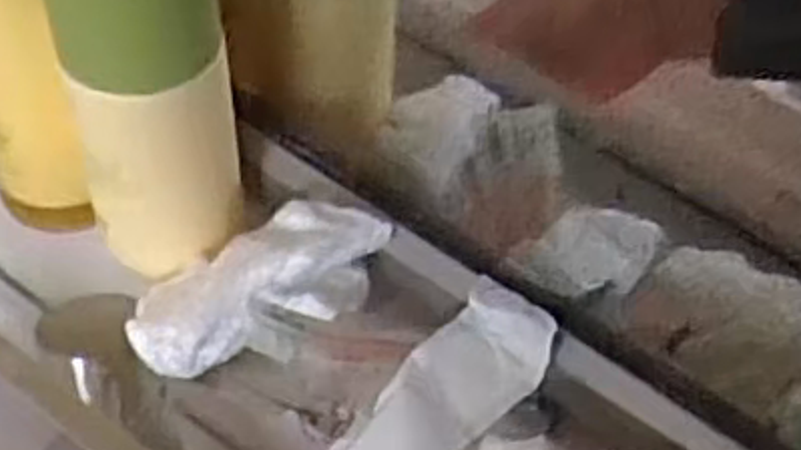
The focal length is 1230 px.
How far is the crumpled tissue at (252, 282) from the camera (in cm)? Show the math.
Edge pixels: (148, 369), (387, 220)
Real span ≈ 8.2 cm
Span in the image = √((387 − 148)² + (369 − 220)²) = 282 px
Distance = focal length × real span ÷ span in the image = 1230 × 8.2 ÷ 282 = 35.8 cm
